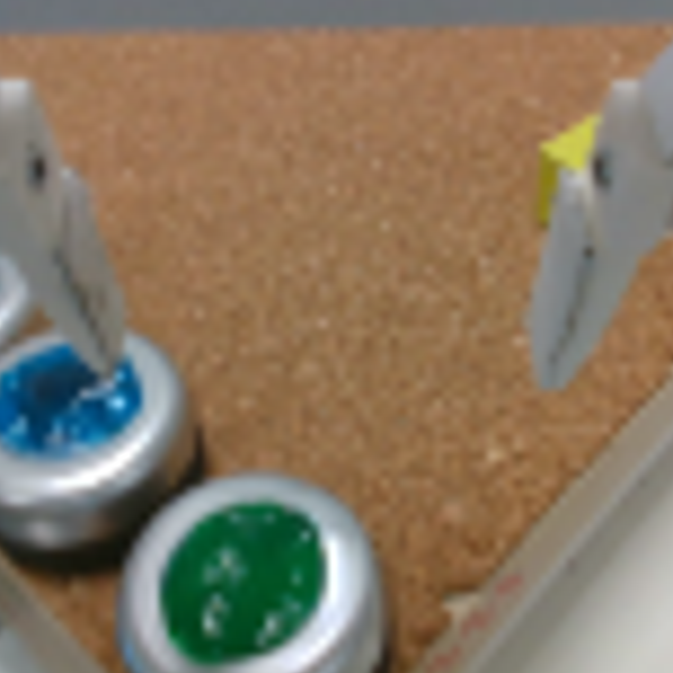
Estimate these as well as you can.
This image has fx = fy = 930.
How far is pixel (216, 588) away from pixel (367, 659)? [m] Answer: The actual distance between pixel (216, 588) and pixel (367, 659) is close to 0.042 meters.
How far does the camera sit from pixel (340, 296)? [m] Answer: The estimated depth of pixel (340, 296) from the camera is 0.350 meters.
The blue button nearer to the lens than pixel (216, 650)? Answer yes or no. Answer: no
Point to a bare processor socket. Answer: I'd need a view that shows the bare processor socket, and this one doesn't.
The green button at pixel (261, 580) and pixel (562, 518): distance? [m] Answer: The distance separating the green button at pixel (261, 580) and pixel (562, 518) is roughly 0.102 meters.
